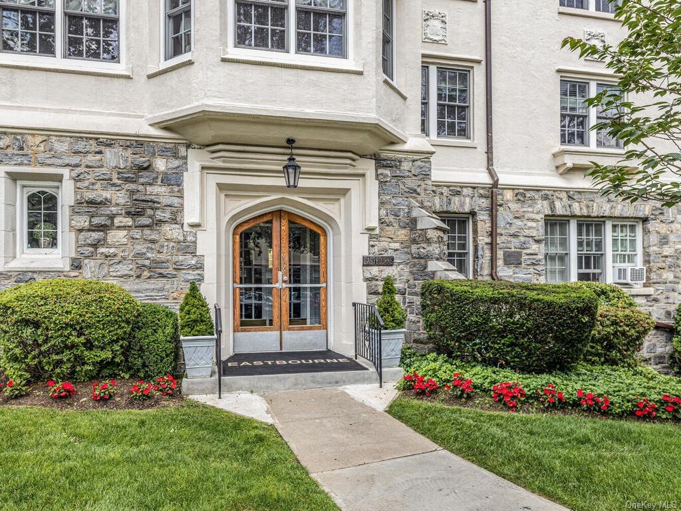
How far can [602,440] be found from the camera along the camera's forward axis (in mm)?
4668

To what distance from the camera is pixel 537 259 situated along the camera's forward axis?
10.5 m

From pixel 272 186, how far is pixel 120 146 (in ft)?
7.39

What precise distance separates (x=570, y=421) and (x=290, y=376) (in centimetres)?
333

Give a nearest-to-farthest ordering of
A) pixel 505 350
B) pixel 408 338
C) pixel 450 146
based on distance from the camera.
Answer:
pixel 505 350 → pixel 408 338 → pixel 450 146

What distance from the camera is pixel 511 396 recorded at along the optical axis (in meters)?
5.78

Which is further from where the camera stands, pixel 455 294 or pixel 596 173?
pixel 455 294

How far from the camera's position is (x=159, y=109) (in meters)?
7.19

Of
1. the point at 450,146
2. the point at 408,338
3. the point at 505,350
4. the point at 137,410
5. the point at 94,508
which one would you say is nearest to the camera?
the point at 94,508

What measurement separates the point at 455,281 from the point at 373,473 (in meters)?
3.91

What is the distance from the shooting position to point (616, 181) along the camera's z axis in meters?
4.58

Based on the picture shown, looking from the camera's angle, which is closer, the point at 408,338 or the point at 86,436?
the point at 86,436

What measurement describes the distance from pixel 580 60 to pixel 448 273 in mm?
6673

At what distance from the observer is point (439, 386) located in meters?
6.29

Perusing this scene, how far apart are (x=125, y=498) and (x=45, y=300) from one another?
3456 millimetres

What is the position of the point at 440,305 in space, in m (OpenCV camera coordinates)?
(1.47, 0.74, 7.29)

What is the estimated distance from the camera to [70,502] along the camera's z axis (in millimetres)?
3334

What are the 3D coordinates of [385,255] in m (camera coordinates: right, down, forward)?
(0.73, 0.01, 8.09)

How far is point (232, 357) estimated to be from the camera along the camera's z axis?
7684mm

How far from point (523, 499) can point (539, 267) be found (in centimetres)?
764

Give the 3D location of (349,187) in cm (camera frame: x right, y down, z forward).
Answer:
(15, -109, 804)

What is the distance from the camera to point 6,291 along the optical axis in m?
6.22

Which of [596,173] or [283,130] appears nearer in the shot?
[596,173]
